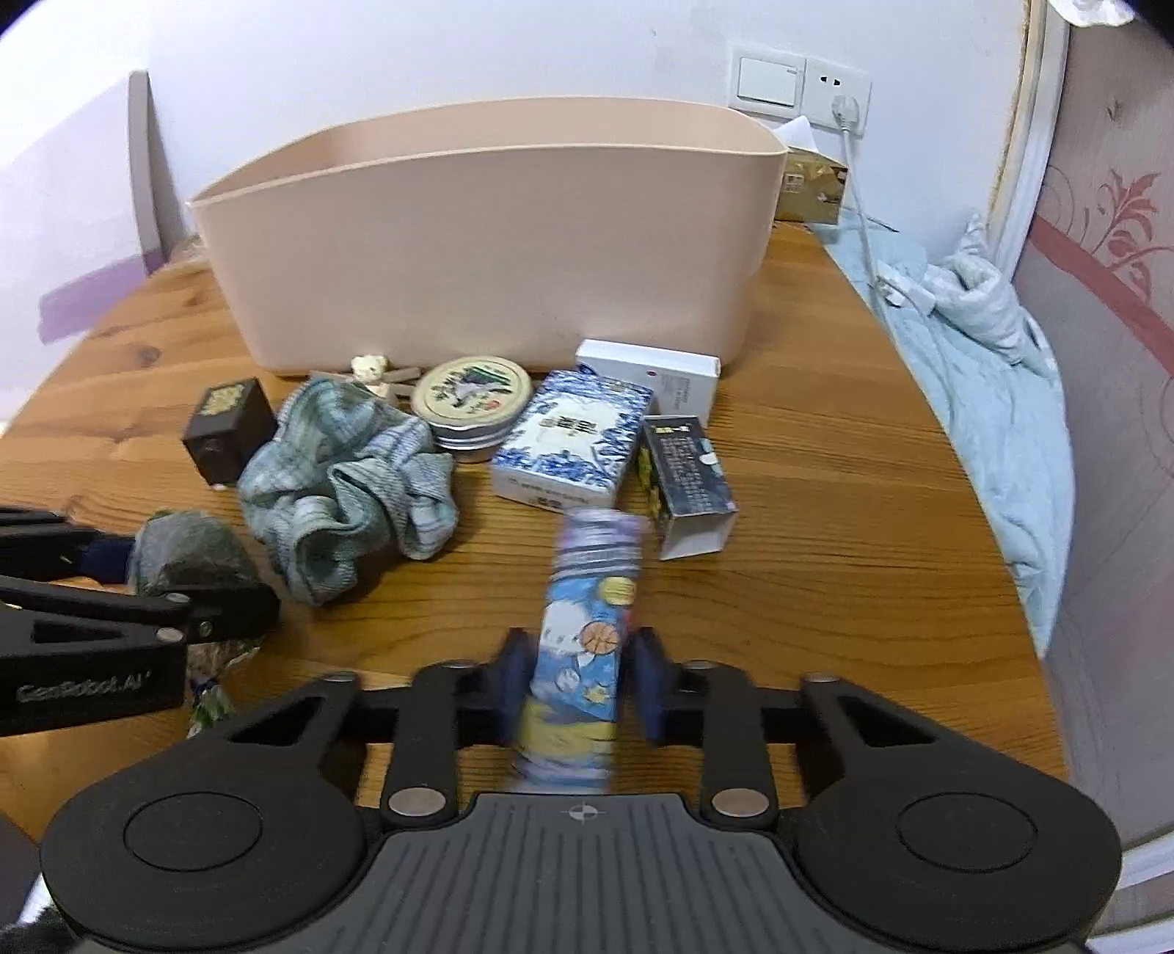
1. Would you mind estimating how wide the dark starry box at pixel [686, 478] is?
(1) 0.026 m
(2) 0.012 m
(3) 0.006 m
(1)
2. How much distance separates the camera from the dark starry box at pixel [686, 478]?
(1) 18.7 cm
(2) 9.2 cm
(1)
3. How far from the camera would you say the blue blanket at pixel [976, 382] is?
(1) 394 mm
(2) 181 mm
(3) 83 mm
(1)
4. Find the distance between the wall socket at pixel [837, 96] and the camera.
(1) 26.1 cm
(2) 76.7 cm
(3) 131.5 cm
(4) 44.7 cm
(4)
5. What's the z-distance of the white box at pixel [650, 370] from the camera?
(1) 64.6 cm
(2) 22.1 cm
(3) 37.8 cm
(2)
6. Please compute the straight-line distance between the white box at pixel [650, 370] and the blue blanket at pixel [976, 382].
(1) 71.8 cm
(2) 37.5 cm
(2)
